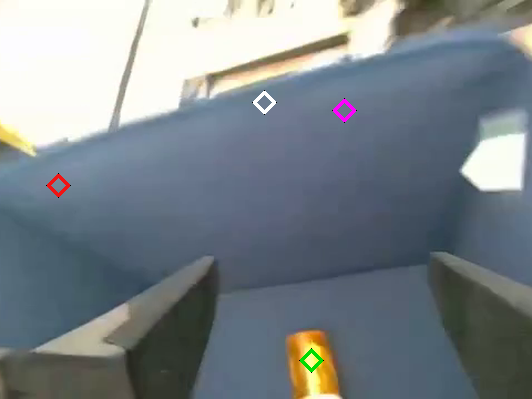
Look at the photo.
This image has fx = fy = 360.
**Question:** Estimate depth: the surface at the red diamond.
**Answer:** about 260 mm

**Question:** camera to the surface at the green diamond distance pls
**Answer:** about 324 mm

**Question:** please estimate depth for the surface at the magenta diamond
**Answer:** about 205 mm

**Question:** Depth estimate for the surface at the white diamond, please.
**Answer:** about 204 mm

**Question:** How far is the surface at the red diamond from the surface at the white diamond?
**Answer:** about 162 mm

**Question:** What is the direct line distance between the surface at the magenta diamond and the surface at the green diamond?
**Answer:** about 232 mm

